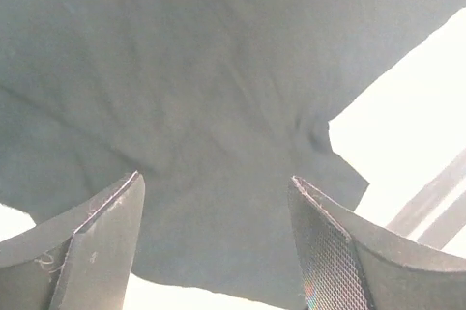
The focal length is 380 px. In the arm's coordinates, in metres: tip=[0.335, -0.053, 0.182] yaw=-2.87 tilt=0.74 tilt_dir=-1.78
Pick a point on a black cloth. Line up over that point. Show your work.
Black cloth: at (166, 67)
Where the gripper would land: (132, 114)
Error right in the picture: about 0.029 m
Error up in the picture: about 0.036 m
Picture right, in the arm's axes = (cos(yaw), sin(yaw)) = (cos(-2.87), sin(-2.87)) = (-0.963, -0.268)
Picture up, in the arm's axes = (-sin(yaw), cos(yaw)) = (0.268, -0.963)
Move = error right * picture right + error up * picture up = 0.029 * (-0.963, -0.268) + 0.036 * (0.268, -0.963) = (-0.018, -0.042) m
Goal = tip + move = (0.335, -0.053) + (-0.018, -0.042) = (0.317, -0.095) m
Distance to move = sqrt((-0.018)^2 + (-0.042)^2) = 0.046 m
Lined up to begin with (within 0.02 m)? 0.046 >= 0.02, so no
